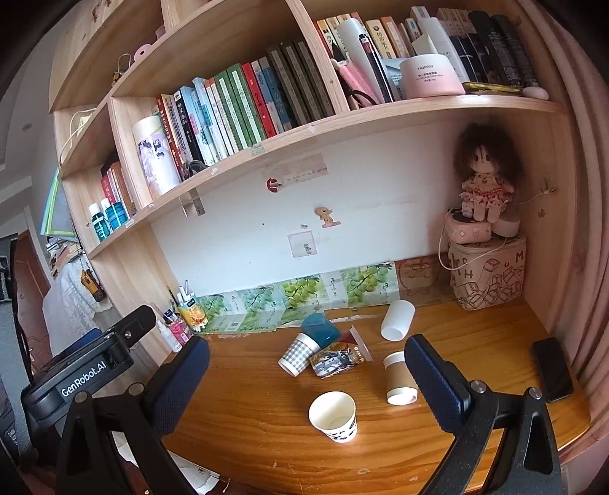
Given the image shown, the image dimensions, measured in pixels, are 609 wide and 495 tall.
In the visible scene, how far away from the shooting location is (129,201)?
54.4 cm

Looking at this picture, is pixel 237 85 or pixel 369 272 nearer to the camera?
pixel 237 85

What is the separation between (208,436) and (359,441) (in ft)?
1.07

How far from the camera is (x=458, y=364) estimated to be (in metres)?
0.37

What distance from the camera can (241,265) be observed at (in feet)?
2.42

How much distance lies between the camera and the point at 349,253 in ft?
2.10

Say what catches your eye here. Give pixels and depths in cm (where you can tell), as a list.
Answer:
- brown-sleeved cup [400,379]: 34.8 cm
- plain white cup [398,320]: 48.9 cm
- checked cup [299,354]: 49.3 cm
- teal cup [320,329]: 54.0 cm
- black phone [552,369]
- doll [485,183]: 38.0 cm

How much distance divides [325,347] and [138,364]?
2.392 feet

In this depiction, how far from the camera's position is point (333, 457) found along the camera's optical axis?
11.88 inches

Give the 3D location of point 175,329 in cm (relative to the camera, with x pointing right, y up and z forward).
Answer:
(-47.8, -21.3, 72.8)

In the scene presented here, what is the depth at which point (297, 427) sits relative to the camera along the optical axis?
1.238ft

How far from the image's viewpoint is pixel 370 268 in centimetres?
64.3

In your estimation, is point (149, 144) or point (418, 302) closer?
point (149, 144)

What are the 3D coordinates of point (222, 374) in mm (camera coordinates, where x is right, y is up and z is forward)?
(-238, -288, 571)

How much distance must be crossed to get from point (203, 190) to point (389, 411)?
0.74 meters

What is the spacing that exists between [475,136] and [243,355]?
827mm

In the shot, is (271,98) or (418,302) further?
(418,302)

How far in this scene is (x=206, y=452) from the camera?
34.7cm
